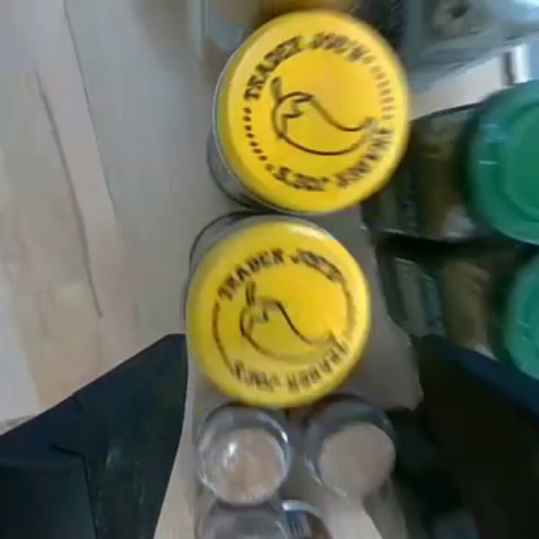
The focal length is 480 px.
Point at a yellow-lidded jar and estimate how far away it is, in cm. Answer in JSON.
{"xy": [279, 312], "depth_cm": 12.2}
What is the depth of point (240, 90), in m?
0.117
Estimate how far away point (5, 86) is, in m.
0.248
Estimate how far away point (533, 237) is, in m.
0.132
